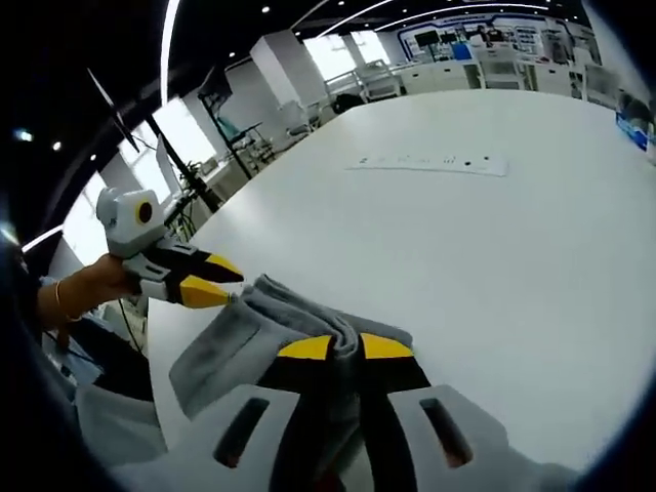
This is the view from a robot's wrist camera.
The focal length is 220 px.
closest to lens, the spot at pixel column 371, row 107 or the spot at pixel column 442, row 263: The spot at pixel column 442, row 263.
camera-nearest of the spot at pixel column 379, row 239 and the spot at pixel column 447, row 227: The spot at pixel column 447, row 227.
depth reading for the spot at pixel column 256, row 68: 368.3 centimeters.
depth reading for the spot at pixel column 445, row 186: 24.8 centimeters.
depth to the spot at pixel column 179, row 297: 16.2 centimeters.
